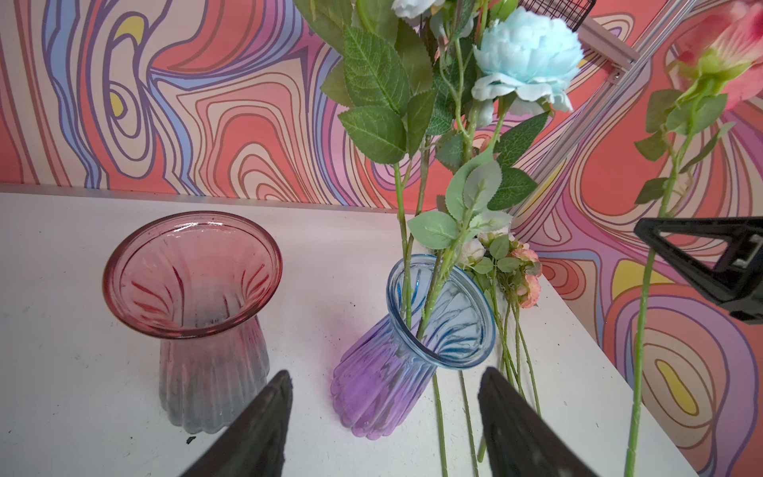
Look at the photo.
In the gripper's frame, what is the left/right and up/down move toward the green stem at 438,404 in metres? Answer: The lateral and vertical move bringing the gripper in line with the green stem at 438,404 is 0.083 metres right and 0.296 metres down.
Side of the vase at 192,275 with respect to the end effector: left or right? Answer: The vase at 192,275 lies to the gripper's left.
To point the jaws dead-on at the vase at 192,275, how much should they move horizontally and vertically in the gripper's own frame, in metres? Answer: The alignment correction needed for the vase at 192,275 in the tool frame is 0.153 metres left and 0.036 metres down.
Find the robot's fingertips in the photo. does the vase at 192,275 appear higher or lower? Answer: In the photo, the vase at 192,275 appears higher than the robot's fingertips.
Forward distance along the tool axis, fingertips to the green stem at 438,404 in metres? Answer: The gripper's remaining advance to be level with the green stem at 438,404 is 0.182 metres.
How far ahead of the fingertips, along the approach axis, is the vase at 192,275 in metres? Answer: The forward distance from the fingertips along the gripper's axis to the vase at 192,275 is 0.119 metres.
